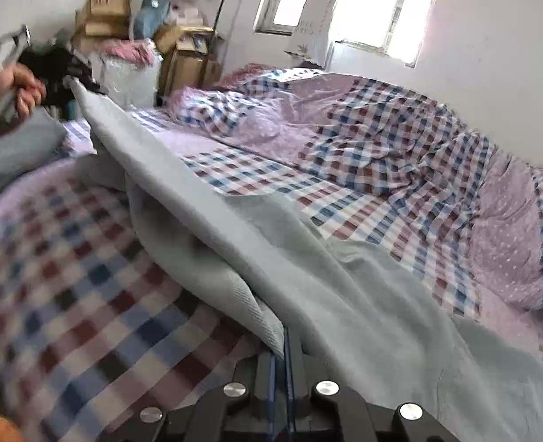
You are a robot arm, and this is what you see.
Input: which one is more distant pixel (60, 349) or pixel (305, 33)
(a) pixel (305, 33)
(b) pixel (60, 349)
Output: (a) pixel (305, 33)
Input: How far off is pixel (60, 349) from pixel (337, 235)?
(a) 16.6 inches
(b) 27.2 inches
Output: (a) 16.6 inches
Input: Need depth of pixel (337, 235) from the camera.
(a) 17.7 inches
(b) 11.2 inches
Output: (a) 17.7 inches
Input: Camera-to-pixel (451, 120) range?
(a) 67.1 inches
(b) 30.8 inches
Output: (b) 30.8 inches
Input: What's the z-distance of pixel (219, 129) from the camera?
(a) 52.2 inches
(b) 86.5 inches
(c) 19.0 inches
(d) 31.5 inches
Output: (d) 31.5 inches
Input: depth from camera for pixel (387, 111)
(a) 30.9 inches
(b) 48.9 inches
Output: (a) 30.9 inches
